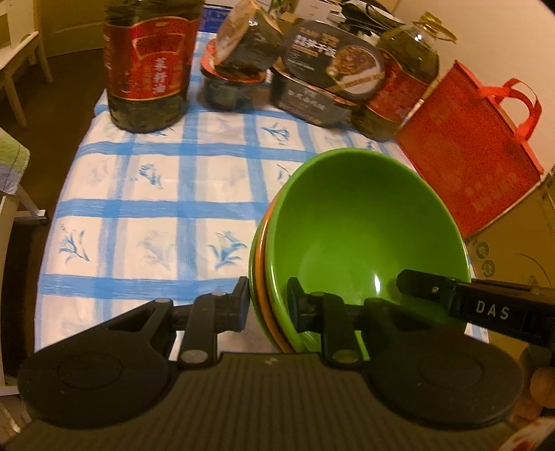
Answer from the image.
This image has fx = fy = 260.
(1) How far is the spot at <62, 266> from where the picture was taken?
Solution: roughly 256 millimetres
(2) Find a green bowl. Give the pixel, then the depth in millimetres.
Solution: <364, 226>, 189 millimetres
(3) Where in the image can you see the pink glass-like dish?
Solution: I can't find the pink glass-like dish in this picture.
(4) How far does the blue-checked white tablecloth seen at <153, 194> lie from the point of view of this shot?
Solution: roughly 347 millimetres
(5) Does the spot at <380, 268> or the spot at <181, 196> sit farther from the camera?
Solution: the spot at <181, 196>
